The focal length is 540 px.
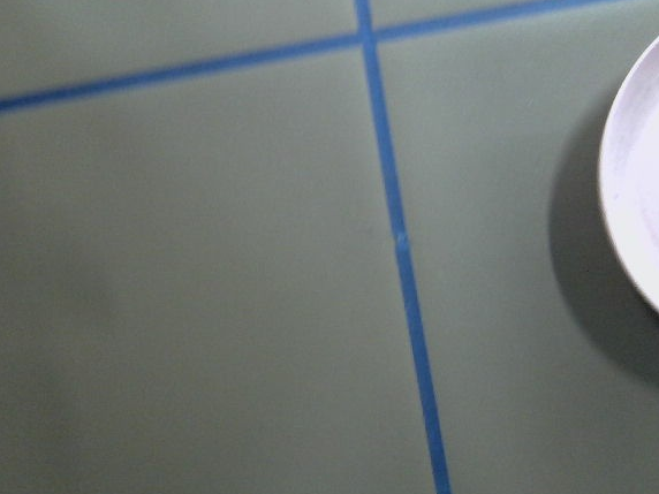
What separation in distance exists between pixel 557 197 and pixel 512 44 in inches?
4.15

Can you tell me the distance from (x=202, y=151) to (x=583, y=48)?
0.855ft

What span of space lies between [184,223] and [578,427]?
29.1 centimetres

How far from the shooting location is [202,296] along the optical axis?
35.5cm

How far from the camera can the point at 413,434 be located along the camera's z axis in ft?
1.14

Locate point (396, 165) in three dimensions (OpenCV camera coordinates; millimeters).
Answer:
(45, -54, 355)

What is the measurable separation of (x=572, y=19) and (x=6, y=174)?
1.281ft

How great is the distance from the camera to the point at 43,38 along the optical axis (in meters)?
0.36

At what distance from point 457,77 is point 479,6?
5.0cm

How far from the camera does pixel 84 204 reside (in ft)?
1.18

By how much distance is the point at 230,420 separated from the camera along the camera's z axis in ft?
1.16

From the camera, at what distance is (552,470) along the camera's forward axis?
13.60 inches

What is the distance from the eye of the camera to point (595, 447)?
345 mm

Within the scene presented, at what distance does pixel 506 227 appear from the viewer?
0.35 meters

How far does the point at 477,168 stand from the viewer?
35.3 centimetres

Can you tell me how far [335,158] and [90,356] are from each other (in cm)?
21.0

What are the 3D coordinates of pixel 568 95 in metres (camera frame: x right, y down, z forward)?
(0.157, -0.100, 0.353)

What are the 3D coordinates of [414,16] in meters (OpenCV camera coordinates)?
(0.056, -0.153, 0.358)
